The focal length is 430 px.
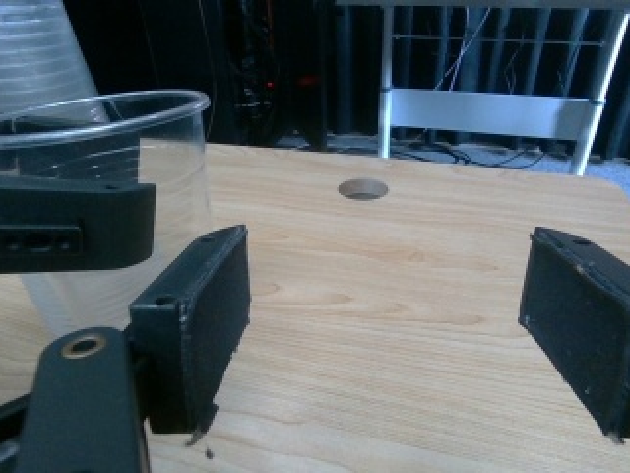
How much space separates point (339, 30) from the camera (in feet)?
6.63

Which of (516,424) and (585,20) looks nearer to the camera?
(516,424)

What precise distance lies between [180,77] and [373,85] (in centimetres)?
100.0

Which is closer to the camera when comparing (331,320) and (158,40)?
(331,320)

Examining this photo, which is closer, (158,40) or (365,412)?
(365,412)

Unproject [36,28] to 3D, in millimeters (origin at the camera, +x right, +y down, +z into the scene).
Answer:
(-115, -86, 184)

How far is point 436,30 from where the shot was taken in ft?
6.05

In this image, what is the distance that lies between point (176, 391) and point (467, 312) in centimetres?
22.7

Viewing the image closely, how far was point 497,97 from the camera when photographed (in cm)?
155.1

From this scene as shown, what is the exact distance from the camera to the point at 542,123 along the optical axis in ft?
5.04

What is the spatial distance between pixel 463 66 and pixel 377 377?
196.3cm

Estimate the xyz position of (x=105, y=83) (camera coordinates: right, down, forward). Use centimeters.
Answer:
(-69.5, -50.8, 146.6)

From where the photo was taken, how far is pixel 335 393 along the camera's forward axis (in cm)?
22.1

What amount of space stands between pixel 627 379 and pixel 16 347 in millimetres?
300

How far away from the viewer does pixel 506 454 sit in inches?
7.34

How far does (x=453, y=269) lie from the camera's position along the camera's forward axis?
304mm

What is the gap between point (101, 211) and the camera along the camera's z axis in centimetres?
11.0
